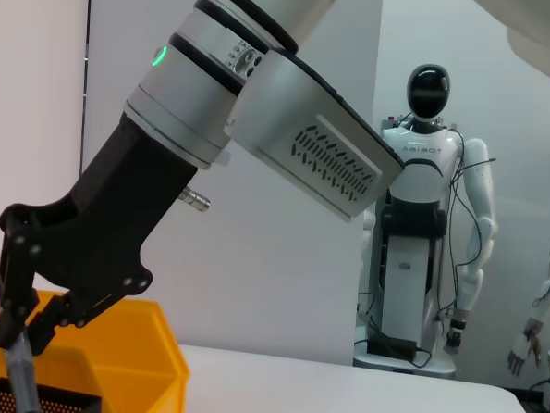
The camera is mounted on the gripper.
Prompt: Estimate the true distance between the surface at 452,330 and the surface at 499,30. (Unit: feet) Just the number.
Response: 4.7

Prompt: Find the distance between the surface at 281,213 and the camera. (Unit: feet) Just the number.
Response: 2.5

Prompt: Please give distance of the surface at 396,240 from the surface at 398,302. (Unit: feet) Just the number.
Response: 0.9

Prompt: Say the depth of the surface at 499,30. (Unit: feet) Just the number.
Response: 8.8

Prompt: What is the Euclidean distance between the surface at 515,394 and the surface at 512,156? (Unit: feet) Just the number.
Response: 3.8

Prompt: How far does the camera sit from the surface at 396,240? (Unit: feet) Just the number.
Response: 8.0

Prompt: How far is the surface at 398,302 from me, looking through this camera? (Unit: feet) Just the number.
Response: 8.1

